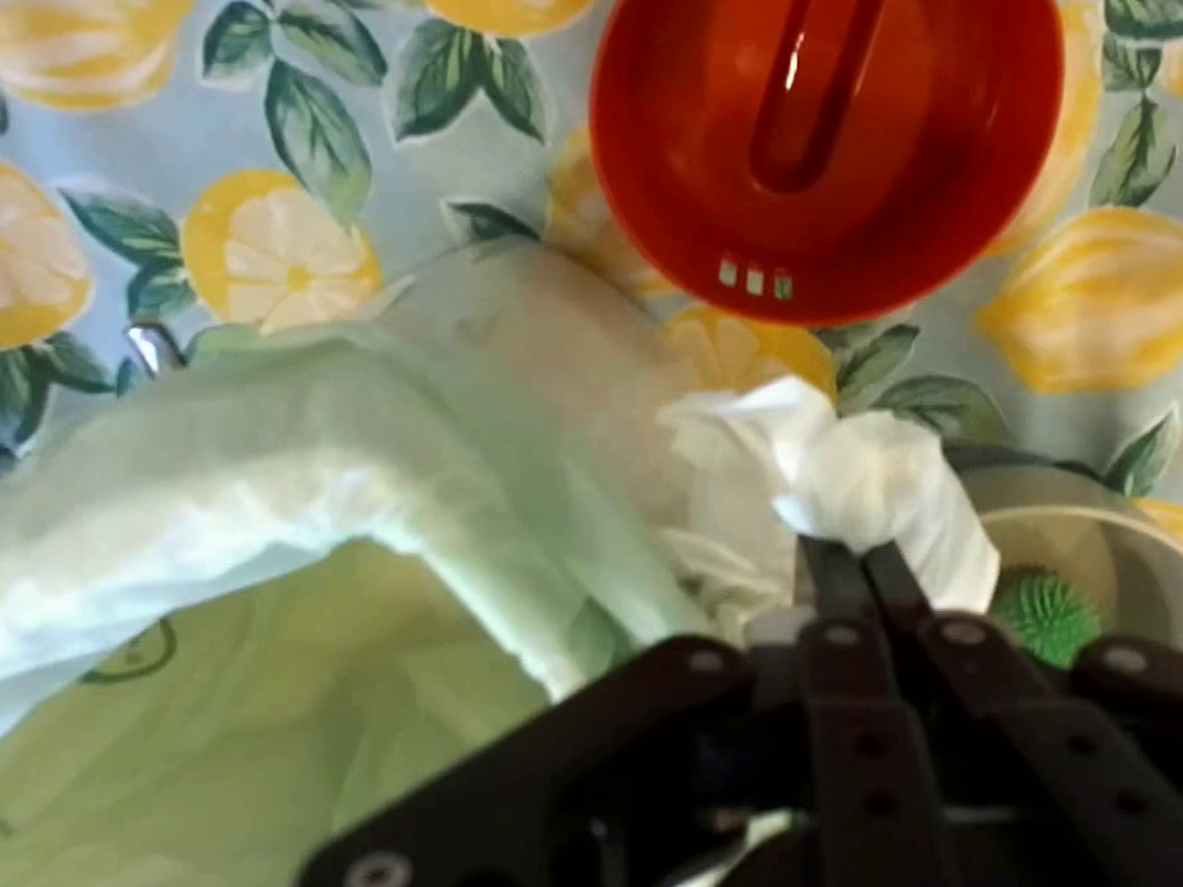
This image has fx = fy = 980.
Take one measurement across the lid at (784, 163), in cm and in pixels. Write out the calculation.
Actual size ≈ 12.6 cm
Opposite edges: (594, 163), (1042, 163)
Size in pixels = 1042 - 594 = 448 px
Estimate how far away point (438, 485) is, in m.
0.161
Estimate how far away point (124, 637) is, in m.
0.195
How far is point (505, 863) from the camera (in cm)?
8.8
